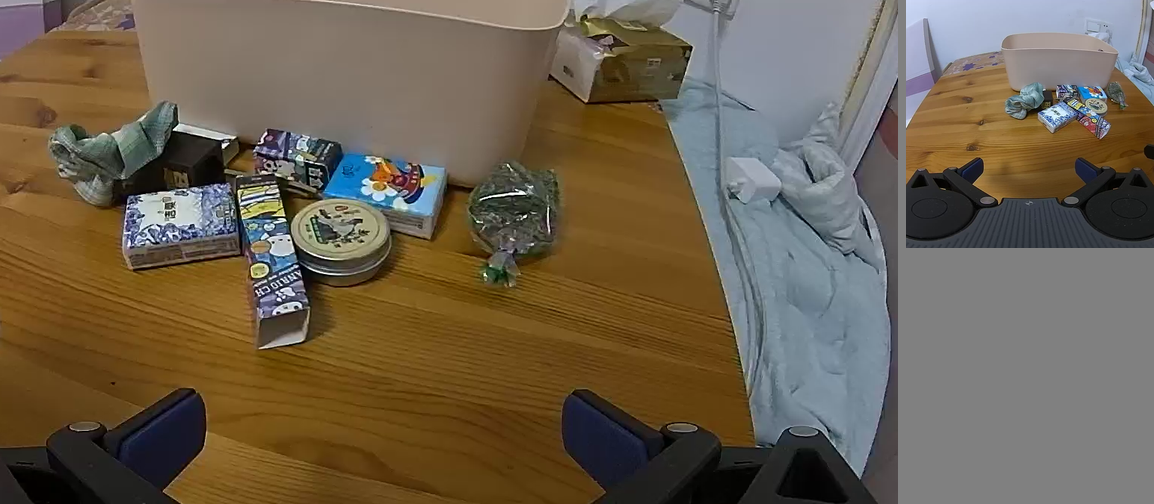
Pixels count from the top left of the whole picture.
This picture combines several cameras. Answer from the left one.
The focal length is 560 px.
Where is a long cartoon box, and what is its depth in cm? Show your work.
Position in the image: (269, 257)
Opposite edges: (248, 264), (298, 257)
Size in the image = √((298 − 248)² + (264 − 257)²) = 50 px
Actual size ≈ 2.5 cm
Distance from the camera = focal length × actual size / size in the image = 560 × 2.5 / 50 = 28.0 cm
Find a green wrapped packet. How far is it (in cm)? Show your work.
Position in the image: (517, 211)
Opposite edges: (467, 219), (556, 230)
Size in the image = √((556 − 467)² + (230 − 219)²) = 90 px
Actual size ≈ 5.2 cm
Distance from the camera = focal length × actual size / size in the image = 560 × 5.2 / 90 = 32.4 cm
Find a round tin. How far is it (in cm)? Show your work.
Position in the image: (342, 237)
Opposite edges: (298, 255), (389, 225)
Size in the image = √((389 − 298)² + (255 − 225)²) = 96 px
Actual size ≈ 5.1 cm
Distance from the camera = focal length × actual size / size in the image = 560 × 5.1 / 96 = 29.8 cm
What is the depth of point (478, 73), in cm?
29.1
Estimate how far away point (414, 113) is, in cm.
31.6
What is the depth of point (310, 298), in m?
0.28
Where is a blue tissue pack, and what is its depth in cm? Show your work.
Position in the image: (389, 193)
Opposite edges: (332, 177), (442, 205)
Size in the image = √((442 − 332)² + (205 − 177)²) = 114 px
Actual size ≈ 6.6 cm
Distance from the camera = focal length × actual size / size in the image = 560 × 6.6 / 114 = 32.4 cm
